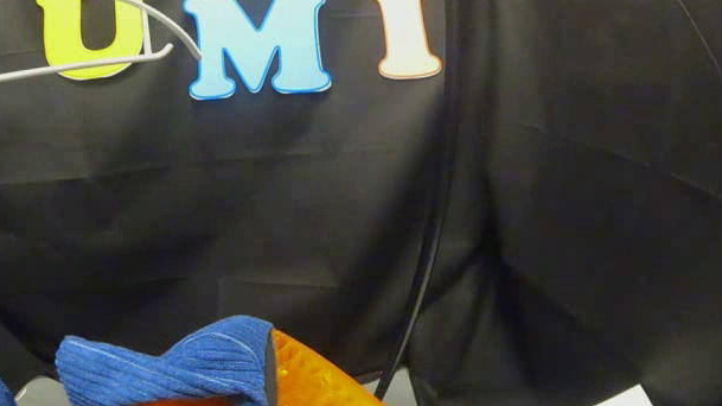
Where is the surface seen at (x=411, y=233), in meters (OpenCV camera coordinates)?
(0.149, 0.099, 1.089)

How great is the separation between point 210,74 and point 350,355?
1.07m

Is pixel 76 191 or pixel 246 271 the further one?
pixel 246 271

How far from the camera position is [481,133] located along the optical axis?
39.44 inches

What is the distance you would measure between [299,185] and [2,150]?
2.567 feet

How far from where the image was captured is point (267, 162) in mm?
890

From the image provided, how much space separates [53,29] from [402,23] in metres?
0.89

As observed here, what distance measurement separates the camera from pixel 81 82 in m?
0.64

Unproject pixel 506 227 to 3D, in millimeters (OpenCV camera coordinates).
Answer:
(382, 78, 936)

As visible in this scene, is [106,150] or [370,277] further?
[370,277]

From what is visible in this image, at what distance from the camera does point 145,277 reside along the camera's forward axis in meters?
0.88

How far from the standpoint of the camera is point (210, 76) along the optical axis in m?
0.79

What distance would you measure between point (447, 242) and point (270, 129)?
0.62 meters

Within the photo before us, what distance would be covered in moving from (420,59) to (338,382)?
3.119 ft

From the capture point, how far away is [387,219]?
104.6 cm

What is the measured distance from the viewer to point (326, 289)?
1.07m

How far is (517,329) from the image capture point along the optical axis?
96.5 centimetres

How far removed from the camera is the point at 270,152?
88.6 cm

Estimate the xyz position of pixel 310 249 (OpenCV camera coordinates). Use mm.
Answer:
(-132, 143, 1007)

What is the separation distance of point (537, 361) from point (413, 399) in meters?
0.49

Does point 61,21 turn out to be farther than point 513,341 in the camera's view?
No
